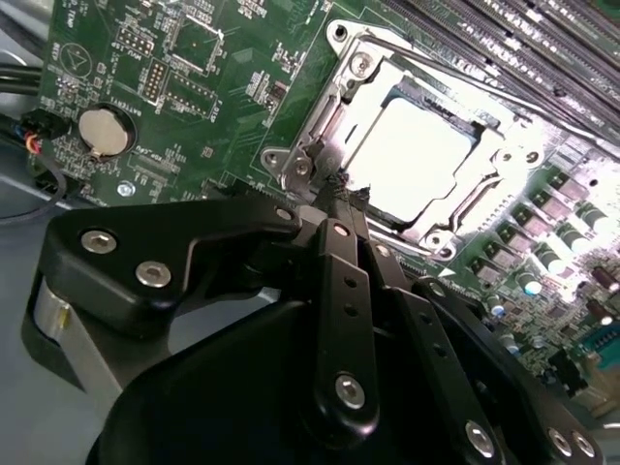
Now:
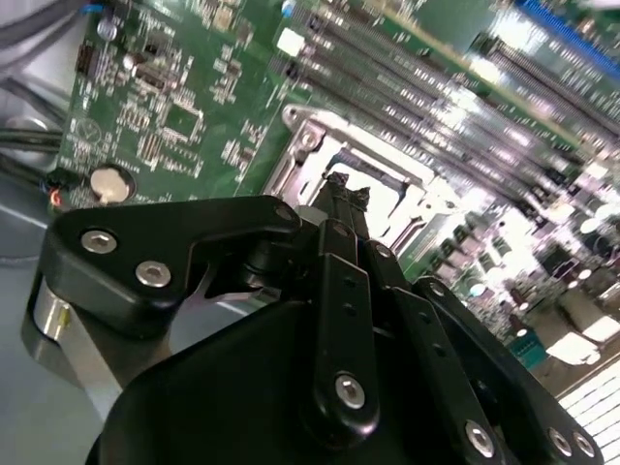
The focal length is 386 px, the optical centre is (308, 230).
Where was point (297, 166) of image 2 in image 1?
[344, 103]
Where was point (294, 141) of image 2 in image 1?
[342, 69]
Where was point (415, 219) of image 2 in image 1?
[487, 176]
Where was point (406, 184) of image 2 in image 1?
[481, 128]
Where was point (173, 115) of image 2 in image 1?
[185, 36]
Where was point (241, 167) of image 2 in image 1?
[271, 107]
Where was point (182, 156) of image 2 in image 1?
[196, 92]
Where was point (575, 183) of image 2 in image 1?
out of view
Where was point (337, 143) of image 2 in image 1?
[398, 71]
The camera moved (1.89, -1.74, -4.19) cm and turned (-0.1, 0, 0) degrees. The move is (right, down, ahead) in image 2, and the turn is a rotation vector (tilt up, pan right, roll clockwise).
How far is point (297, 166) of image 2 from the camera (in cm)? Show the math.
In image 1: (344, 103)
Lens distortion: small
With the camera's turn undone = (344, 103) rotated by (0.1, 0, 0) degrees = (344, 102)
Shift in y = 102 − 166 = -64 px
Pixels from centre = 102 − 230 = -128 px
Depth = (focal length × move down − pixels from centre × move ahead) ÷ shift = (386 × (-1.74) − (-128) × (-4.19)) ÷ (-64) = (-671.64 − 536.32) ÷ (-64) = -1207.96 ÷ (-64) = 18.9 cm
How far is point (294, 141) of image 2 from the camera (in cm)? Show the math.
In image 1: (342, 69)
Lens distortion: small
With the camera's turn undone = (342, 69) rotated by (0.1, 0, 0) degrees = (342, 68)
Shift in y = 68 − 141 = -73 px
Pixels from centre = 68 − 230 = -162 px
Depth = (focal length × move down − pixels from centre × move ahead) ÷ shift = (386 × (-1.74) − (-162) × (-4.19)) ÷ (-73) = (-671.64 − 678.78) ÷ (-73) = -1350.42 ÷ (-73) = 18.5 cm
